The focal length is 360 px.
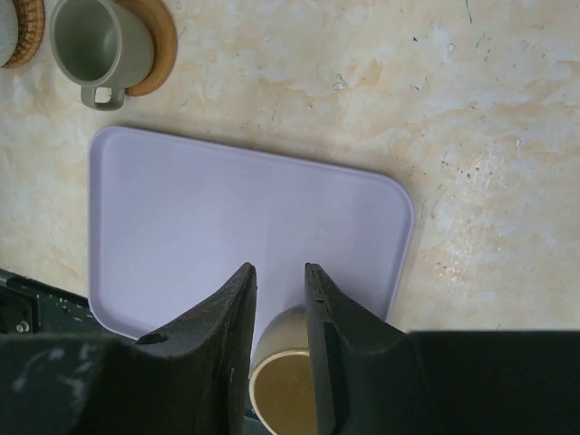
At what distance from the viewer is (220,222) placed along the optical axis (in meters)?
0.332

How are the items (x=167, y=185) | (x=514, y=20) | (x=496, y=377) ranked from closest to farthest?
(x=496, y=377) → (x=514, y=20) → (x=167, y=185)

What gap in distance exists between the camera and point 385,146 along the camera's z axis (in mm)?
280

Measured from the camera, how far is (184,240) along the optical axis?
0.347 meters

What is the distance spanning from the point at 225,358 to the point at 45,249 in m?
0.420

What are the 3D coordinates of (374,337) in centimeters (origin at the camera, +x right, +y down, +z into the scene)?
(1.8, 2.4, 7.3)

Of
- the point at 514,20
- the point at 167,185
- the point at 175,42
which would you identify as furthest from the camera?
the point at 167,185

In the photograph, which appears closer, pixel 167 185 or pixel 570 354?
pixel 570 354

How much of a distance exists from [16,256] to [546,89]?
54.8 cm

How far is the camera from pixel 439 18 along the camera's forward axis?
25.1 cm

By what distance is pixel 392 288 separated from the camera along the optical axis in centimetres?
29.5

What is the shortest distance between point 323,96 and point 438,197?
0.396ft

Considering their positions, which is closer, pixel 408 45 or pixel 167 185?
pixel 408 45

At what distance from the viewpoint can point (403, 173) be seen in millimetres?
281

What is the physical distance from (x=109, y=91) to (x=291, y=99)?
0.589ft

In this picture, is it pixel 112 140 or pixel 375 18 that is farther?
pixel 112 140

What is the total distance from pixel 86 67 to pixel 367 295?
0.303 metres

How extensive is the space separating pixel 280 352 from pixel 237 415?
0.151 meters

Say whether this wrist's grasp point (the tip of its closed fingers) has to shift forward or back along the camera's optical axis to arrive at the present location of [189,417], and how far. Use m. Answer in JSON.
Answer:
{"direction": "back", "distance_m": 0.091}

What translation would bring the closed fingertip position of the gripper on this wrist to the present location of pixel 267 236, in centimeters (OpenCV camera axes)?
(-1.6, -0.5, 17.3)

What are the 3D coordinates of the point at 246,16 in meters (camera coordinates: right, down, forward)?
(-0.036, -0.165, 0.286)

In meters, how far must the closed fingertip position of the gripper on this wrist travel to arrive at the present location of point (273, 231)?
0.171

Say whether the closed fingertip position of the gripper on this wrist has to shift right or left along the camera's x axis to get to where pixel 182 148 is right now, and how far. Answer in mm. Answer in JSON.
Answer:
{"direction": "left", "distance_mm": 95}

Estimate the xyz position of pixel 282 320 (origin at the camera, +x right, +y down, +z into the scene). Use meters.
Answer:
(-0.006, 0.077, 0.274)

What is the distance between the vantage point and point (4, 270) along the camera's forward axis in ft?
1.417

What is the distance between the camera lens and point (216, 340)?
0.073 metres

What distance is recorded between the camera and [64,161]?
36.7cm
